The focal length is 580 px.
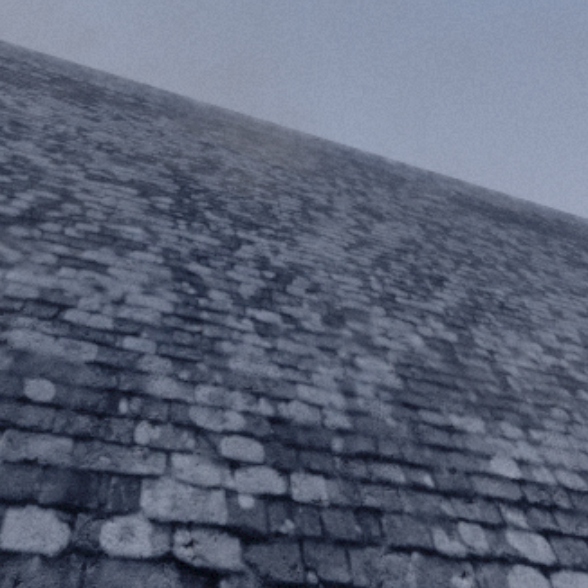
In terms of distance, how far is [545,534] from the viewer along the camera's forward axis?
15.8 ft

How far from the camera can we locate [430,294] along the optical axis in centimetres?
728

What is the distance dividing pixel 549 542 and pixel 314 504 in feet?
6.41

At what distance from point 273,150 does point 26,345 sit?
648 cm

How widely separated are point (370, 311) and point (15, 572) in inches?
166

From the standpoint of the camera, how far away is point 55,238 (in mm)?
5486

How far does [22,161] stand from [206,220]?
2246 mm

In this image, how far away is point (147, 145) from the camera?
8.19m

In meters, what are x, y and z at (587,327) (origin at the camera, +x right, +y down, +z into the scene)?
(4.03, 0.40, 8.18)

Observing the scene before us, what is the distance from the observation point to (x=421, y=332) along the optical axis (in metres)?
6.50

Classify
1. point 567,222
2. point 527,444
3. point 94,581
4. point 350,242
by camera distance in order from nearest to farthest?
point 94,581, point 527,444, point 350,242, point 567,222

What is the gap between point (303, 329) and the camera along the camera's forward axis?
5.76 m

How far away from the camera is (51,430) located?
12.8 ft

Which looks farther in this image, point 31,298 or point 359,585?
point 31,298

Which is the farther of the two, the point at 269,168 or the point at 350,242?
the point at 269,168

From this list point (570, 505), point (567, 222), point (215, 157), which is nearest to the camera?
point (570, 505)

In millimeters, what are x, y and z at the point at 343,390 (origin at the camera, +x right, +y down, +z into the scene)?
(433, 815, 5267)

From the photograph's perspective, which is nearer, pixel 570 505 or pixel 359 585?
pixel 359 585

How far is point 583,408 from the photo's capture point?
648 centimetres

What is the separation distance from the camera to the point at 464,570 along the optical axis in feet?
14.0

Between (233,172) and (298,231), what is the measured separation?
66.7 inches

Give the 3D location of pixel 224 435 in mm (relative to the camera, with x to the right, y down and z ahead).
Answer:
(-514, 1004, 4388)

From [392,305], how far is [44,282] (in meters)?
3.74
